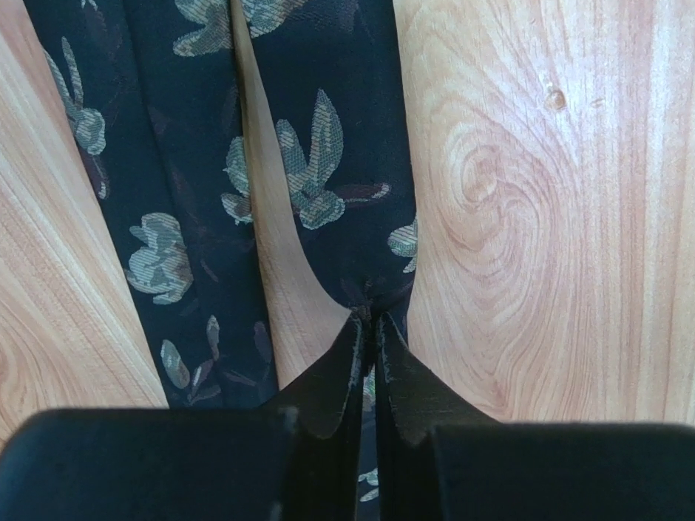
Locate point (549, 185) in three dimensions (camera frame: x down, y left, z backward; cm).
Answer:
(-2.0, -5.3, -12.3)

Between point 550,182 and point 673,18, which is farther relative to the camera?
point 550,182

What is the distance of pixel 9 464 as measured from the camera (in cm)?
3.3

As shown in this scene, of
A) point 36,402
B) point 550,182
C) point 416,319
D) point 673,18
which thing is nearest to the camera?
point 673,18

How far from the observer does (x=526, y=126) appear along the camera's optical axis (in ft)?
0.38

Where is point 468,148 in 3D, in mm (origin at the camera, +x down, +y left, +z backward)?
(-29, -31, -121)

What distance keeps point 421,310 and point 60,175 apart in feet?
0.37

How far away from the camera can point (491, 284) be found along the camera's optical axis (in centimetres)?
14.0

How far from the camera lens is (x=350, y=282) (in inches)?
5.29

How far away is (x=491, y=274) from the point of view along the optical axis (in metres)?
0.14

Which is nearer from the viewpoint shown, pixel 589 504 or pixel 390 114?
pixel 589 504

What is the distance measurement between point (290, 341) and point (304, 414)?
0.281ft

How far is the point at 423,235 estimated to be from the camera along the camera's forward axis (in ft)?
0.44

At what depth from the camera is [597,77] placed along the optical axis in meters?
0.11

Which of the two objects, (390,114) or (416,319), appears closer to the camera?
(390,114)

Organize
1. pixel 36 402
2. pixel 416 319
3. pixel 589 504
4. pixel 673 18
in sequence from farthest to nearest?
pixel 36 402
pixel 416 319
pixel 673 18
pixel 589 504

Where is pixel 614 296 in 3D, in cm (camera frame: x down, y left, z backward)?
(1.1, -7.9, -13.7)

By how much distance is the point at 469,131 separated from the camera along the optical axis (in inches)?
4.68

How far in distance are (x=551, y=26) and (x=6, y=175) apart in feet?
0.50

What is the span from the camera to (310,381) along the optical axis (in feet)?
0.30

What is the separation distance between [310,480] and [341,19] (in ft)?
0.32

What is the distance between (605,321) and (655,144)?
0.06m

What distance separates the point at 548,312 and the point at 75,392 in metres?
0.17
